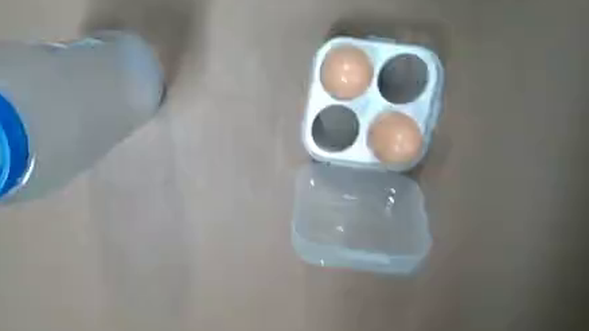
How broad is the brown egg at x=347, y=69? ~4.1 centimetres.
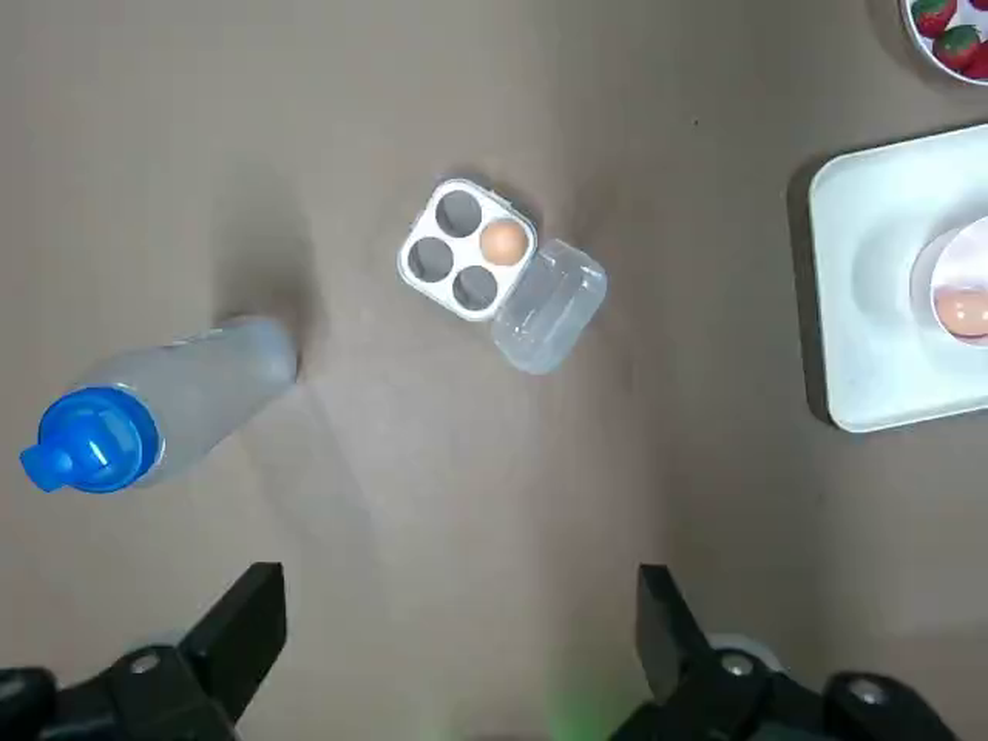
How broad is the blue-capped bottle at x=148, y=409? ~8.1 centimetres.
